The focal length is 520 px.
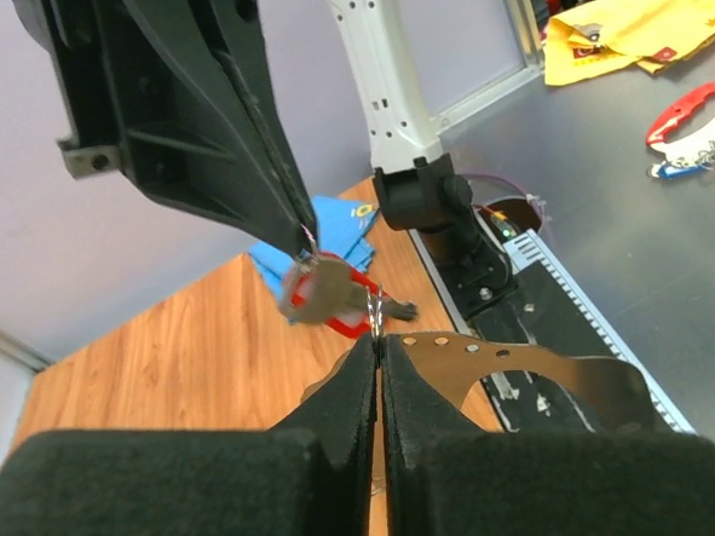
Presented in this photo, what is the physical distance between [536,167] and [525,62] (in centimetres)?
24.7

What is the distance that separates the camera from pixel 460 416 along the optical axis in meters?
0.09

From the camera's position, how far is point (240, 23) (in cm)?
16.6

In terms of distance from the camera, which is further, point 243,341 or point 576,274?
point 243,341

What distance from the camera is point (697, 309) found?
0.44 m

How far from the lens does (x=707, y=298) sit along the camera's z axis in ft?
1.46

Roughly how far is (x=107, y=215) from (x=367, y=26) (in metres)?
0.57

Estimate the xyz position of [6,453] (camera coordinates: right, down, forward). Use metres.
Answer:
(-0.560, 0.296, 0.846)

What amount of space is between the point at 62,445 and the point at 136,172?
172 mm

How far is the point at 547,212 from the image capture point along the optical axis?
602 millimetres

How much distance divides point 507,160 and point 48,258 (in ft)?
2.41

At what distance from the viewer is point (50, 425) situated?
819mm

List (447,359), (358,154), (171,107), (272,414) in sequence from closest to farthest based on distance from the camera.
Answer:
1. (447,359)
2. (171,107)
3. (272,414)
4. (358,154)

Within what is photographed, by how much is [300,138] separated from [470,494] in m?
0.83

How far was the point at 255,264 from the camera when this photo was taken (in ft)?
2.61

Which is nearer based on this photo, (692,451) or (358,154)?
(692,451)

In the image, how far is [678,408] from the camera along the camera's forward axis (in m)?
0.40

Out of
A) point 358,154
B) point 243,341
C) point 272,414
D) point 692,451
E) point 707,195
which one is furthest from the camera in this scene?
point 358,154

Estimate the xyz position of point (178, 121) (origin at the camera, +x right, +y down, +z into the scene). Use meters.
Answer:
(-0.061, -0.050, 0.182)

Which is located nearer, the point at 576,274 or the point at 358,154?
the point at 576,274

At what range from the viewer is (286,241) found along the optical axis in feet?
0.53

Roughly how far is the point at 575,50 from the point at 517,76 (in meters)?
0.09

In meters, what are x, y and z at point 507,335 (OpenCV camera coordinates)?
(0.152, 0.069, 0.521)
